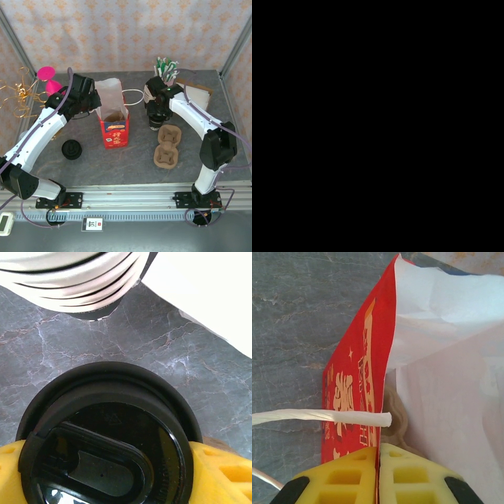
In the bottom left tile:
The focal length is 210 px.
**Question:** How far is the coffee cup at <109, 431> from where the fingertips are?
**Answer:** 1.8 centimeters.

